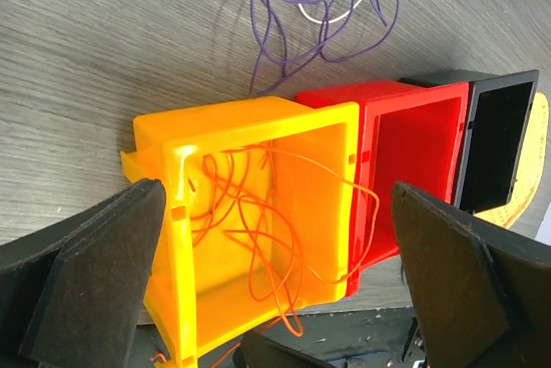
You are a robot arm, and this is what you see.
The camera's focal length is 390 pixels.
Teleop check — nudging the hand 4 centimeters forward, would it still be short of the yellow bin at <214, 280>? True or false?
false
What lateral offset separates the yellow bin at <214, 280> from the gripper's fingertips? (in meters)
left by 0.05 meters
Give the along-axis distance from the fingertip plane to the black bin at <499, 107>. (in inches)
8 inches
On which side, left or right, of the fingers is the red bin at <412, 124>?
right
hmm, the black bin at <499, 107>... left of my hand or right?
right
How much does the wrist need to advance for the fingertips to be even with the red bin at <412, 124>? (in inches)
6 inches
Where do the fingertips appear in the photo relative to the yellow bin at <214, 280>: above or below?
above
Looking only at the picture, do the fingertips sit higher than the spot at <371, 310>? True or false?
true
